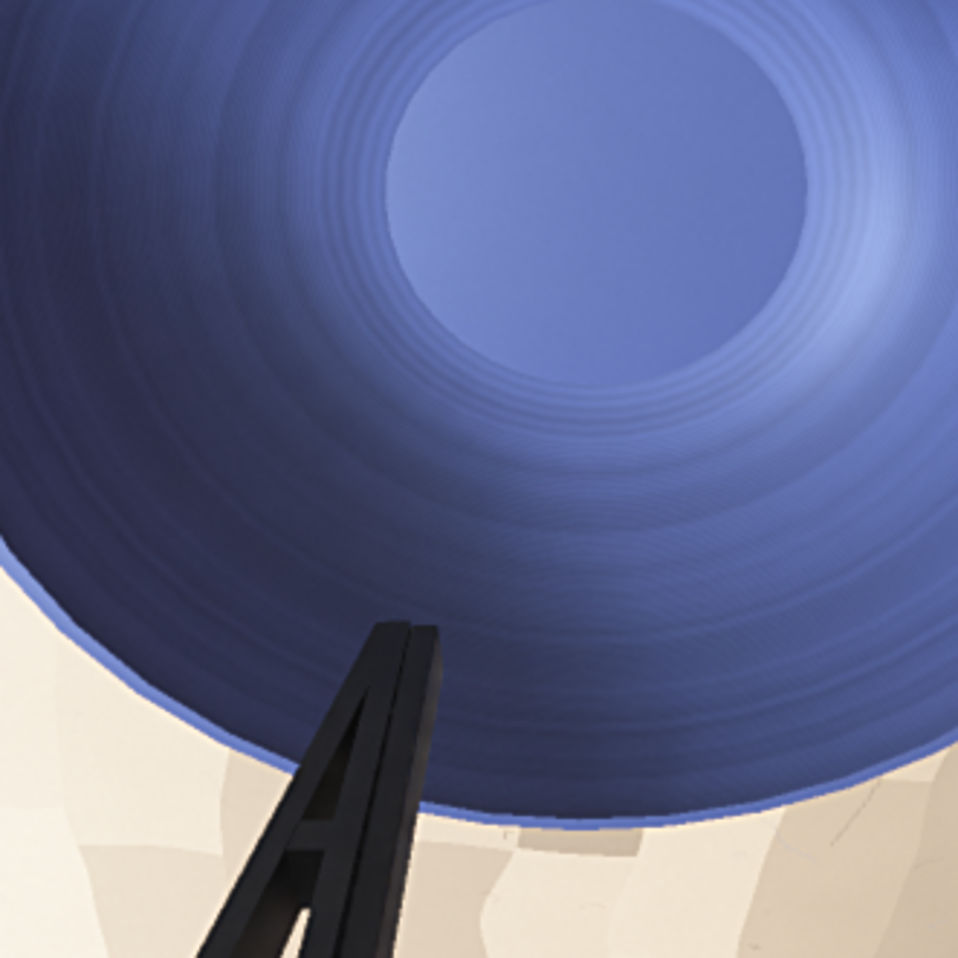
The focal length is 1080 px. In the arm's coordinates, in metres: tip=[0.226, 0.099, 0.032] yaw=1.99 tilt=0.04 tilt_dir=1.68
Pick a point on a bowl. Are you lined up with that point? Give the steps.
Bowl: pixel (600, 195)
Spot straight below the gripper: (648, 171)
Offset right in the image ~ -0.008 m
Offset up in the image ~ -0.004 m
Image right, in the arm's axes = (cos(yaw), sin(yaw)) = (cos(1.99), sin(1.99)) = (-0.407, 0.913)
Image up, in the arm's axes = (-sin(yaw), cos(yaw)) = (-0.913, -0.407)
Move = offset right * image right + offset up * image up = -0.008 * (-0.407, 0.913) + (-0.004) * (-0.913, -0.407) = (0.007, -0.006) m
Goal = tip + move = (0.226, 0.099) + (0.007, -0.006) = (0.233, 0.093) m
Length of the move = sqrt(0.007**2 + (-0.006)**2) = 0.009 m
Lined up (within 0.02 m)? 0.009 < 0.02, so yes
